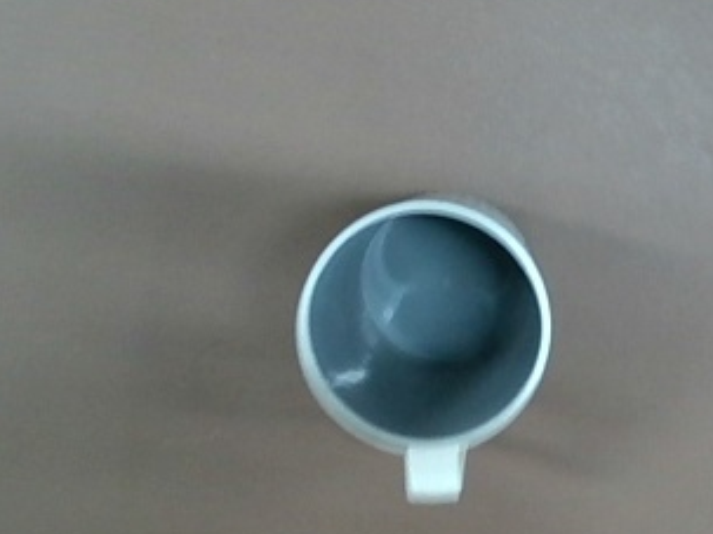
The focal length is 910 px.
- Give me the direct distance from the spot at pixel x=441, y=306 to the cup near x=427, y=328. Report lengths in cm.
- Approximately 1.1 centimeters
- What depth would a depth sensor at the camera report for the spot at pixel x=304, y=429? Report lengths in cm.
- Approximately 39.7 centimeters
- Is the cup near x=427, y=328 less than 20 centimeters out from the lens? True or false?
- False
